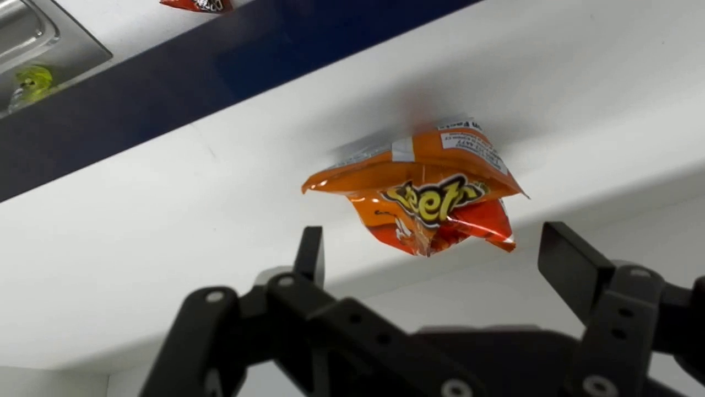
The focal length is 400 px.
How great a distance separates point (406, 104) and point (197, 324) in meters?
0.147

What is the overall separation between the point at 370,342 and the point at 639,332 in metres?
0.055

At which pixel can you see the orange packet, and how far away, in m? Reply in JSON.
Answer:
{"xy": [408, 171], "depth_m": 0.197}

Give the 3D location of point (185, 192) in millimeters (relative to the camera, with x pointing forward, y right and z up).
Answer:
(228, -97, 1)

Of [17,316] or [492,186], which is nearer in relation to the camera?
[492,186]

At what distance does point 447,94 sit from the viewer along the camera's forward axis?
20.4 centimetres

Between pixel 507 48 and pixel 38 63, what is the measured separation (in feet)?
3.273

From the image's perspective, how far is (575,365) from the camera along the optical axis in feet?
0.239

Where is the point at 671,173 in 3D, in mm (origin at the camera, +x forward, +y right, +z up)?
(336, 263, 17)

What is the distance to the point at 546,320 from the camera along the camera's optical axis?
38.8cm

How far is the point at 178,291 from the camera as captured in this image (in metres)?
0.339

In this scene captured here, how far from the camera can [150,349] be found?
17.93 inches

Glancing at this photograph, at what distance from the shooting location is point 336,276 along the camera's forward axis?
37.9 centimetres

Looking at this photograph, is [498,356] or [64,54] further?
[64,54]

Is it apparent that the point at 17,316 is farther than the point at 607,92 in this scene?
Yes

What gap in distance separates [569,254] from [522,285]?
0.298m

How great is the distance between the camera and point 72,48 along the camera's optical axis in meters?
0.823

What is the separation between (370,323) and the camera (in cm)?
8.8
